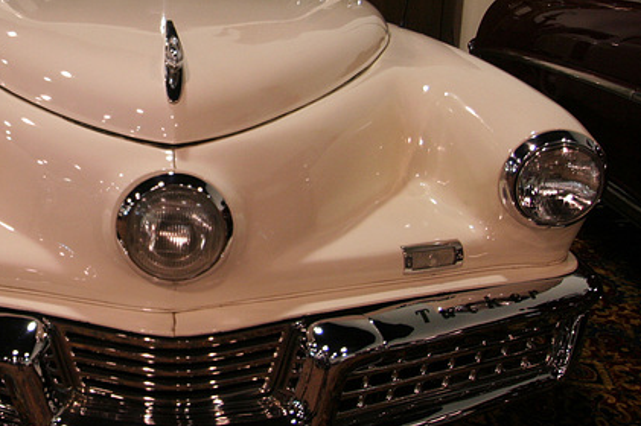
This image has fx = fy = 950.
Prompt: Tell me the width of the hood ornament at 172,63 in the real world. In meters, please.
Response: ~0.05 meters

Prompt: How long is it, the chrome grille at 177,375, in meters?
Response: ~0.49 meters

